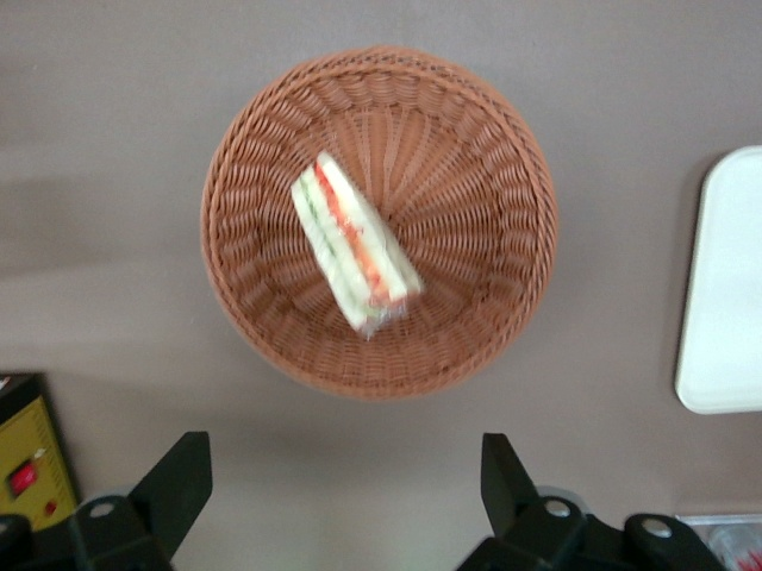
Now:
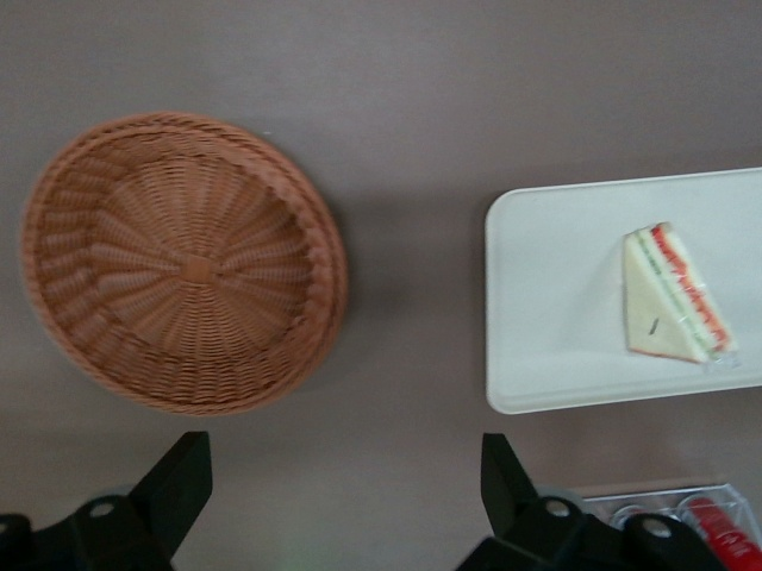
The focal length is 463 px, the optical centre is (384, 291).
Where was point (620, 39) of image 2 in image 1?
out of view
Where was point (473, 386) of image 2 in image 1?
[659, 378]
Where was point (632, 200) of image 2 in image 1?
out of view
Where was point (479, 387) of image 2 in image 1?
[665, 379]
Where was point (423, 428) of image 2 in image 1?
[595, 425]
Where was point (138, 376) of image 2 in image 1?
[303, 353]
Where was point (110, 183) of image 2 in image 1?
[291, 136]
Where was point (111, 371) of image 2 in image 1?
[277, 346]
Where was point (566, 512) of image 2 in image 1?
on the gripper
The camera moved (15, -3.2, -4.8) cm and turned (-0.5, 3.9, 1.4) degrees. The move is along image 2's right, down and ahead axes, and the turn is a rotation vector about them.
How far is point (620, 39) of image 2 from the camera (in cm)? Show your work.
In image 1: out of view, so can't triangulate
Estimated depth ≈ 43.0 cm
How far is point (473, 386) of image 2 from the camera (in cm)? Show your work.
In image 1: (659, 378)
Lens distortion: small
With the camera's turn undone = (659, 378) rotated by (0.5, -3.9, -1.4) degrees = (619, 365)
Shift in x = 619 - 473 = 146 px
Pixels from centre = 619 - 384 = 235 px
Depth = (focal length · move right - pixels from centre · move ahead) / shift = (463 · 15 - 235 · (-4.8)) / 146 = (6945 - (-1128)) / 146 = 8073 / 146 = 55.3 cm
